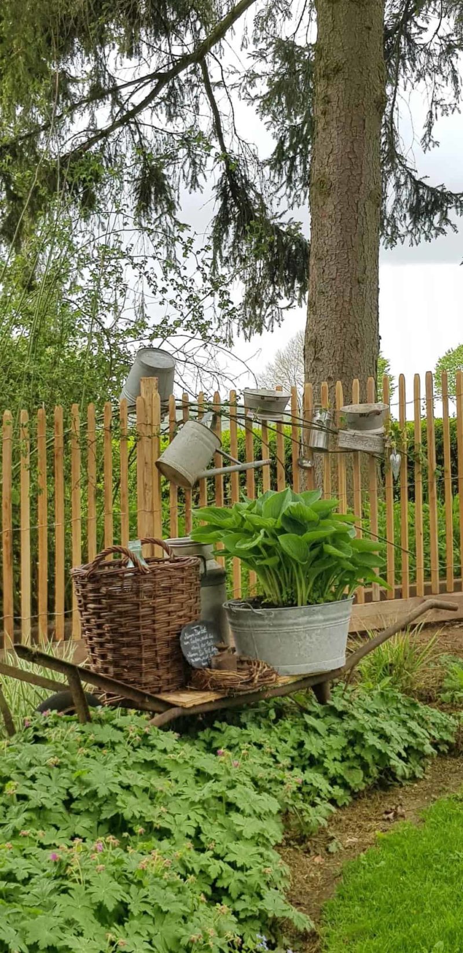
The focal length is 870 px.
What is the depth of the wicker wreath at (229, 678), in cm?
321.1
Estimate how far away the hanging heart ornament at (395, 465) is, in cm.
575.0
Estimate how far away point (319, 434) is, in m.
5.473
